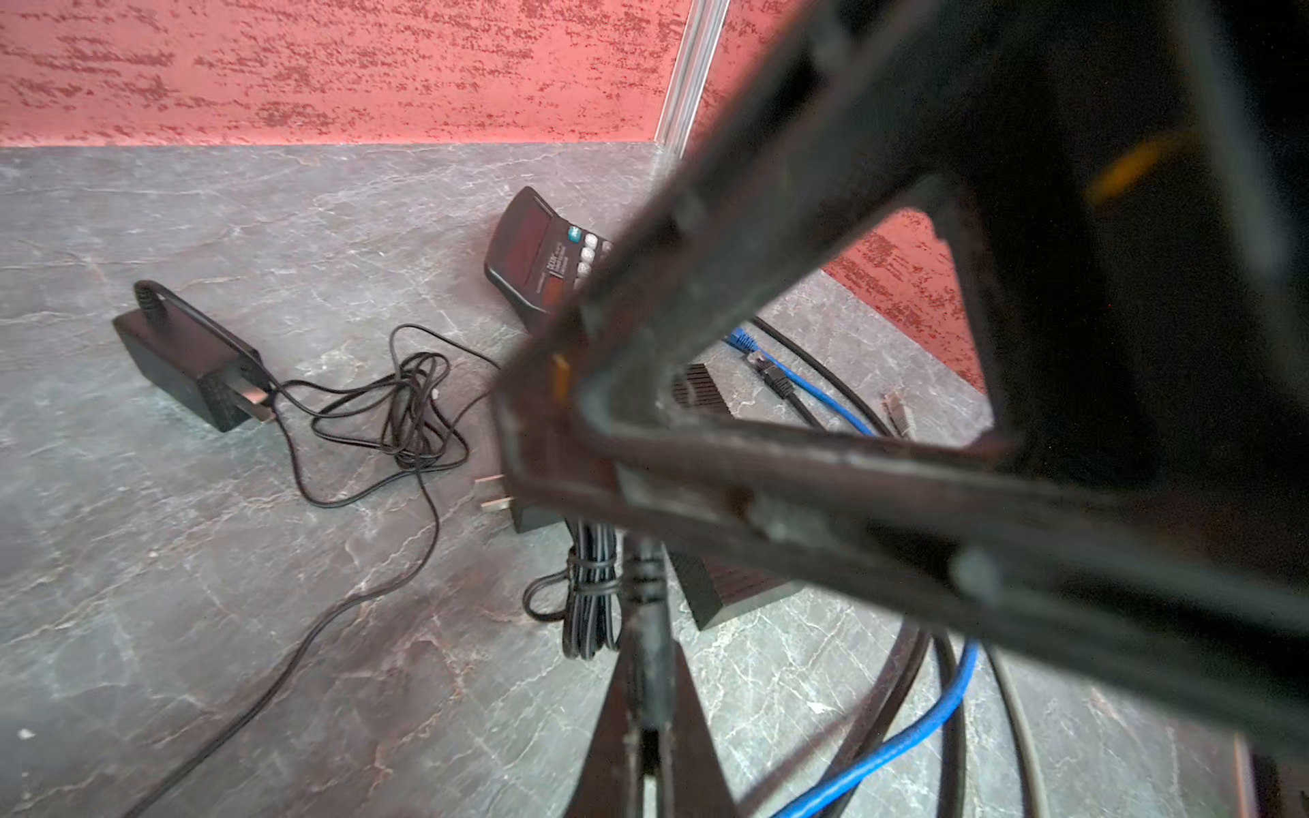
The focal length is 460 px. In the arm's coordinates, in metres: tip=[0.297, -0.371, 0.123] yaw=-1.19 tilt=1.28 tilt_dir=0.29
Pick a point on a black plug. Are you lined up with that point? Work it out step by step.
Black plug: pixel (198, 365)
Going straight down, the gripper lands at: (556, 781)
Error right in the picture ≈ -0.173 m
Error up in the picture ≈ 0.120 m
Picture right, in the arm's axes = (cos(yaw), sin(yaw)) = (cos(-1.19), sin(-1.19)) = (0.372, -0.928)
Picture up, in the arm's axes = (-sin(yaw), cos(yaw)) = (0.928, 0.372)
Move = error right × picture right + error up × picture up = -0.173 × (0.372, -0.928) + 0.120 × (0.928, 0.372) = (0.047, 0.205) m
Goal = tip + move = (0.297, -0.371) + (0.047, 0.205) = (0.344, -0.166) m
Length of the move = √(0.047² + 0.205²) = 0.210 m
Lined up (within 0.02 m)? 0.210 ≥ 0.02, so no
